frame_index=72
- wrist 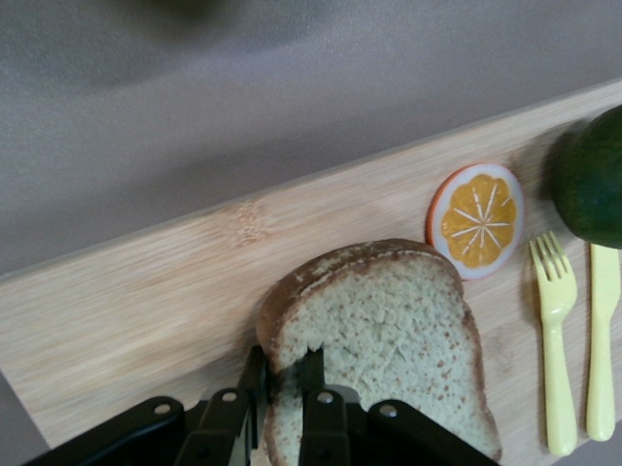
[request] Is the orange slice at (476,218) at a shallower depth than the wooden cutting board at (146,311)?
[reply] no
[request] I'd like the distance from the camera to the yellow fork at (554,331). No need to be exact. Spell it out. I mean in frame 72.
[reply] twenty-one centimetres
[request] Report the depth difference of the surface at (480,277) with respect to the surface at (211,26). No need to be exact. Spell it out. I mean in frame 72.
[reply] five centimetres
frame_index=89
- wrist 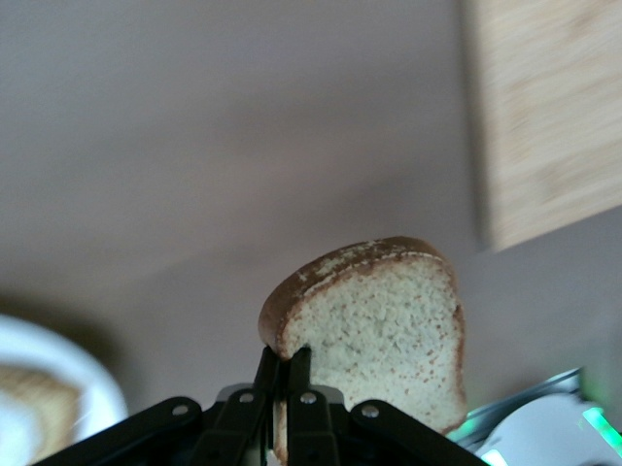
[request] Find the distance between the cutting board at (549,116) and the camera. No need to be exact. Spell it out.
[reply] thirty-one centimetres
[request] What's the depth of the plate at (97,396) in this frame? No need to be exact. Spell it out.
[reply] thirty-one centimetres
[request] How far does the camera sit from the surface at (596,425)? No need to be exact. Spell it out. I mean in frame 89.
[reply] forty-five centimetres
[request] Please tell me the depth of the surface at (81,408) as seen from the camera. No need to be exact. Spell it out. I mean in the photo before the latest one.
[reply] fifteen centimetres
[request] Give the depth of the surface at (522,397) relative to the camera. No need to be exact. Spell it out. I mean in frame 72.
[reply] twenty-three centimetres
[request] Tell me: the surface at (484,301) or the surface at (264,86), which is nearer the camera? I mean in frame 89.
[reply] the surface at (264,86)
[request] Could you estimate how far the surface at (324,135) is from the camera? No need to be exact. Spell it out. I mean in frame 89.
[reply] twenty-nine centimetres
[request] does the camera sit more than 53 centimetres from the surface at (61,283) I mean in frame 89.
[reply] no
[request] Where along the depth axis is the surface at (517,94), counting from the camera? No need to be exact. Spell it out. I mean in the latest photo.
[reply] thirty centimetres
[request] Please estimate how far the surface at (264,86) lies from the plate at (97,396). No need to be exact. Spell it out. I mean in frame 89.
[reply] twenty-eight centimetres
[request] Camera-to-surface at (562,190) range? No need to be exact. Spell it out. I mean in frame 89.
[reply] thirty-four centimetres
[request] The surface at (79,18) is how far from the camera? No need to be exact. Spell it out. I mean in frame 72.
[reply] thirteen centimetres
